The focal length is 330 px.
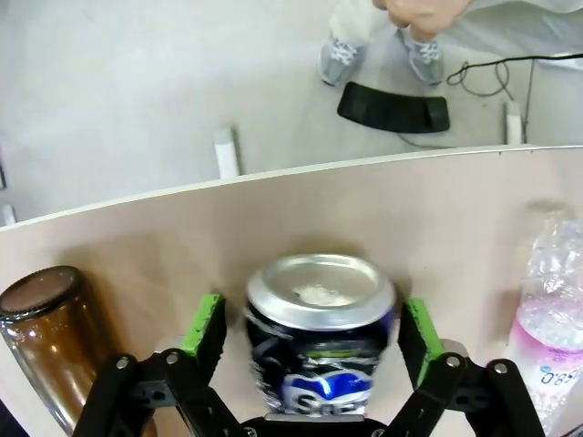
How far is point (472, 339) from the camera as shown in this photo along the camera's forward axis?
6.02 inches

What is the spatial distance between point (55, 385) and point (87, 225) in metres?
0.071

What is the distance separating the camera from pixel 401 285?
138 mm

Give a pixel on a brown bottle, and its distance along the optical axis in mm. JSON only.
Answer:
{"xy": [46, 337], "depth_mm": 94}

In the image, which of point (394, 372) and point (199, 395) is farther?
point (394, 372)

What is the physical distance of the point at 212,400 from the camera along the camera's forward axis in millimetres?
81

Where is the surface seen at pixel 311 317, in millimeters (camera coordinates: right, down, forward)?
(4, 25, 98)

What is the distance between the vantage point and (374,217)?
12.6cm

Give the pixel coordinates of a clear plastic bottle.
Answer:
(551, 328)

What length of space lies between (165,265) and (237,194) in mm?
44

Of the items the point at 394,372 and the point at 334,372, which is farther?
the point at 394,372

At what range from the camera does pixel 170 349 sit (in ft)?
0.327

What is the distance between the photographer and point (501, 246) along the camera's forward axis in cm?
13.4

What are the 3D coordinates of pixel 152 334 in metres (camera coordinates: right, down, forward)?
(-0.070, 0.048, 0.143)

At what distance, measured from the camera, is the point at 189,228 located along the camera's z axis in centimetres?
12.5

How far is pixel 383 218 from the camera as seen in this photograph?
12.7 cm

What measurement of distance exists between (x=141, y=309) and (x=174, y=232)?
0.143 ft

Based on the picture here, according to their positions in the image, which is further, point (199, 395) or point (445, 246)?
point (445, 246)

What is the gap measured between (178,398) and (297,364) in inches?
1.53
